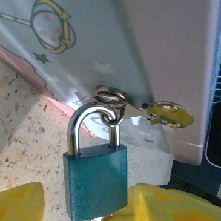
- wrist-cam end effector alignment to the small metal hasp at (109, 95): 8 mm to the right, 36 mm up
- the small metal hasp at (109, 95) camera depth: 90 mm
